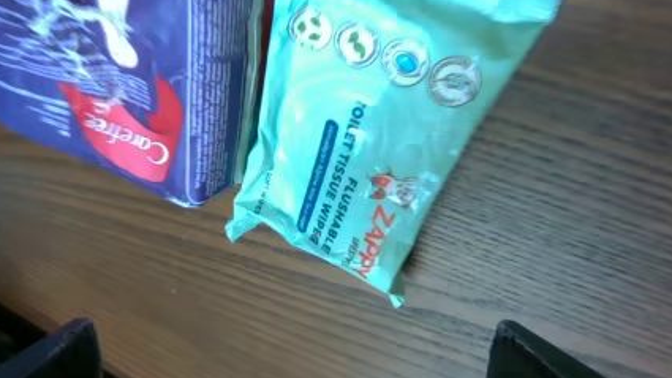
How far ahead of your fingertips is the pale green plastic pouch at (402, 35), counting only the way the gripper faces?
8.0 cm

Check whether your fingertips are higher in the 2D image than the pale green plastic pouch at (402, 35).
no

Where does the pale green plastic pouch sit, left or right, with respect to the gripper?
right

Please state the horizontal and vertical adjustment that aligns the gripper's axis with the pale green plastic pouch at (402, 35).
right: 3.2 cm, up: 4.2 cm

